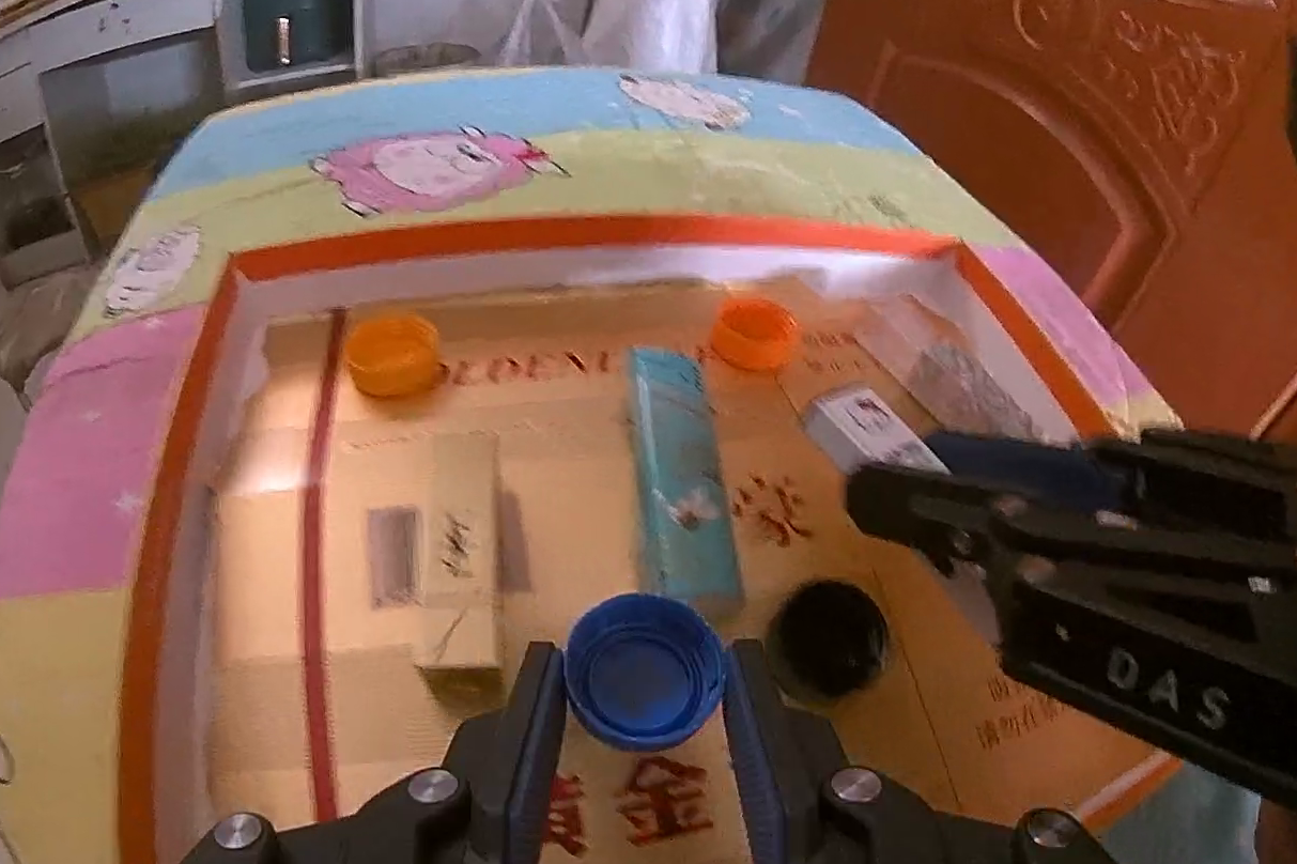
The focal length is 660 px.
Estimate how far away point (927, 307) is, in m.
0.265
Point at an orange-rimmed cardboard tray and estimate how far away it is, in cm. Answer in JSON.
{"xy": [168, 493], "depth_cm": 13.4}
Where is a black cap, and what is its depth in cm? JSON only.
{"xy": [831, 637], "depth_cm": 15.2}
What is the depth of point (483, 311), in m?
0.222
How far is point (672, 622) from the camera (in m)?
0.126
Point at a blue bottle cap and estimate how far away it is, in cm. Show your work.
Location: (644, 669)
Edges: (645, 594), (645, 754)
Apparent size = 754 - 594 = 160 px
Actual size ≈ 3.1 cm
Distance = focal length * actual size / apparent size = 660 * 3.1 / 160 = 12.8 cm
